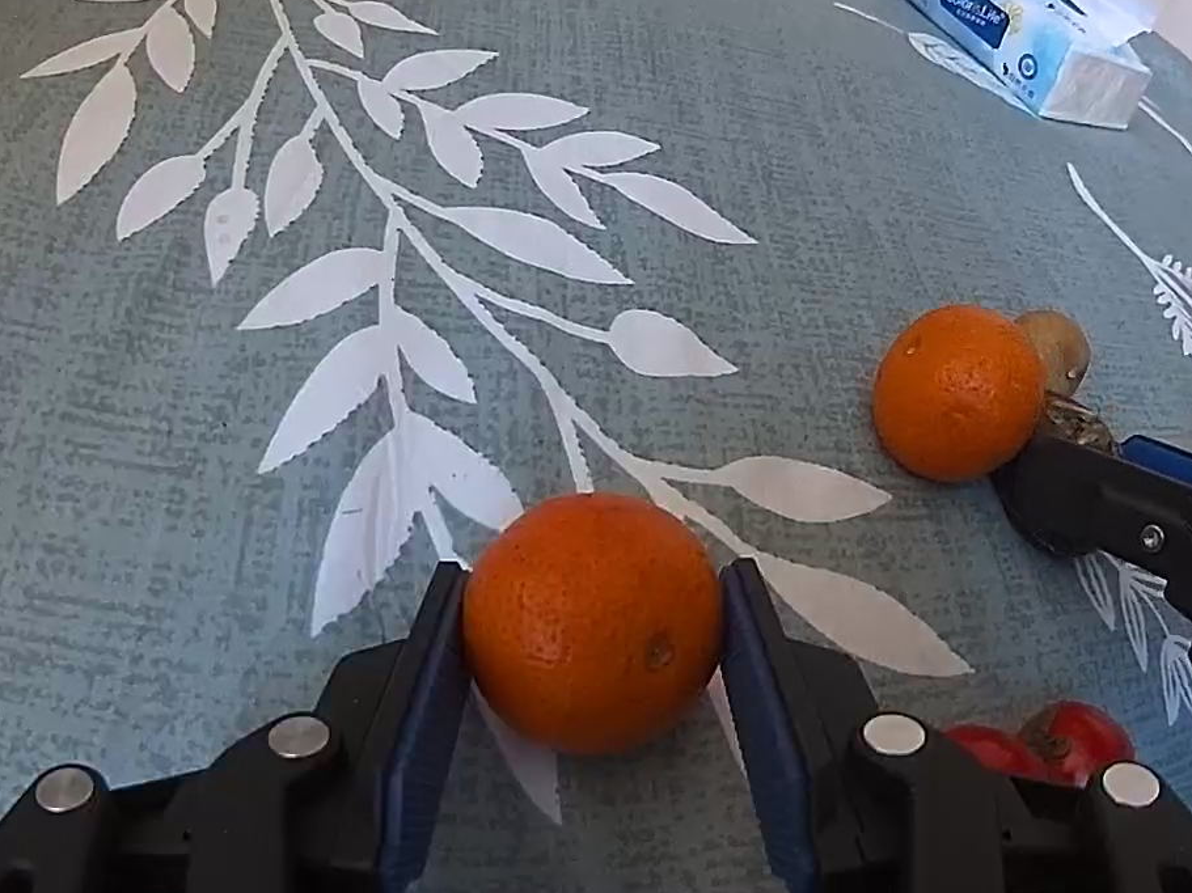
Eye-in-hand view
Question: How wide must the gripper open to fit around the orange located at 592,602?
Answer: 0.035 m

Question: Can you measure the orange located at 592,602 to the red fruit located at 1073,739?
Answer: 0.096 m

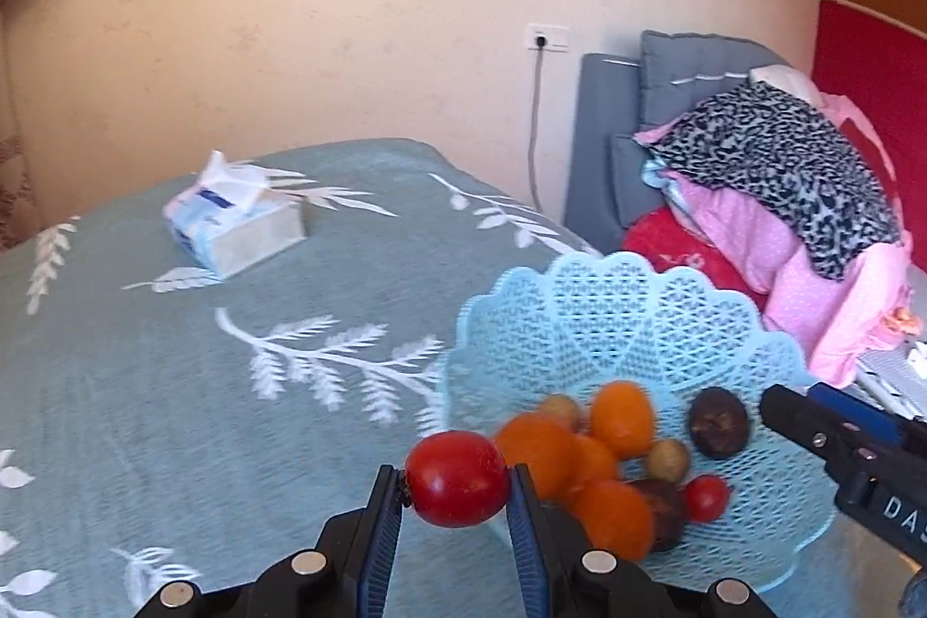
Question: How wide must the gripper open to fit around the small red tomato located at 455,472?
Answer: 0.026 m

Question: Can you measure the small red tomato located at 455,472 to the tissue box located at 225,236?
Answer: 0.306 m

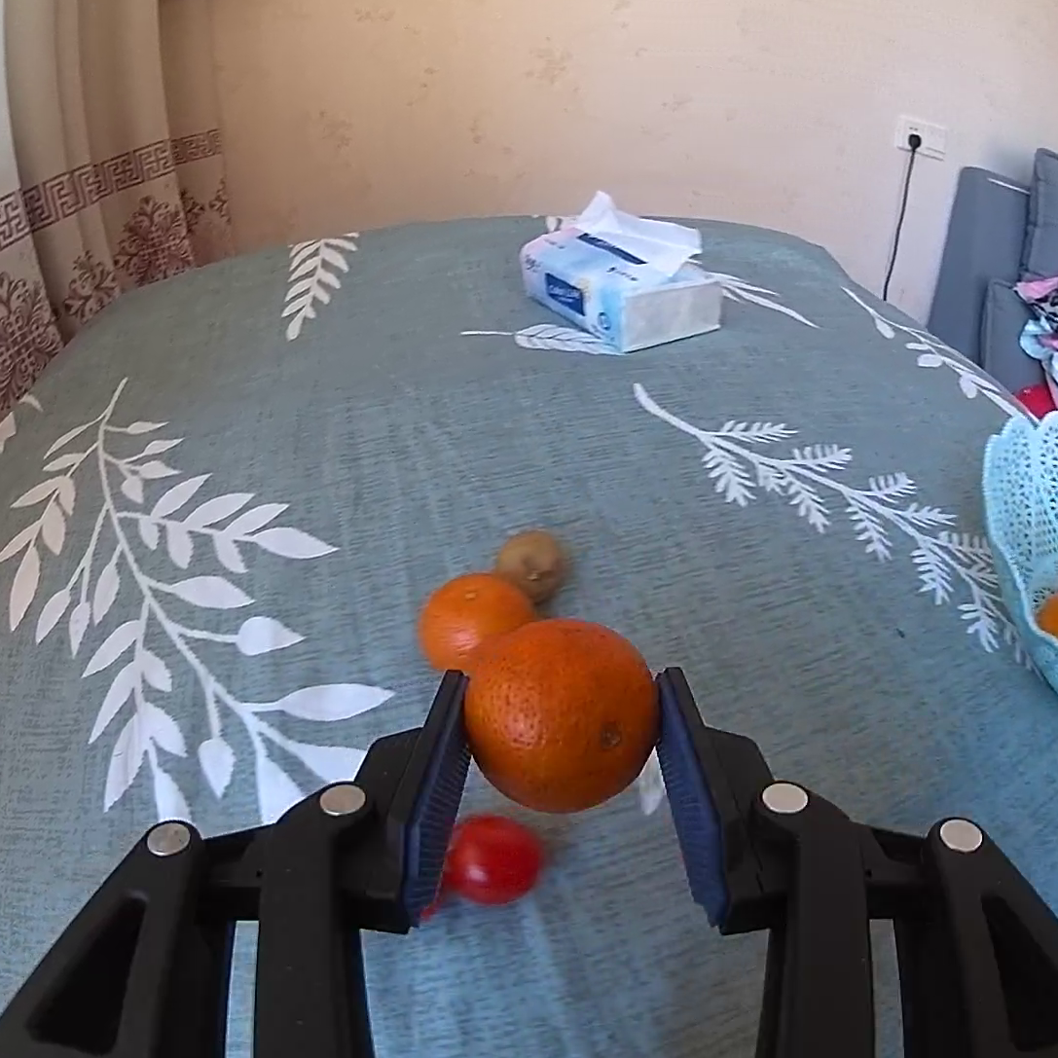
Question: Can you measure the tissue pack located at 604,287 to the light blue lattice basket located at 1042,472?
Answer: 0.286 m

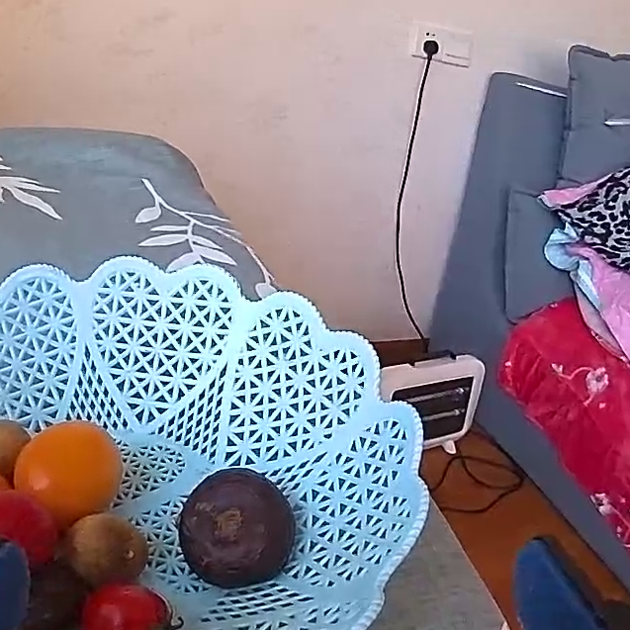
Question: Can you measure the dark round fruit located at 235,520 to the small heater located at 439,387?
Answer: 1.227 m

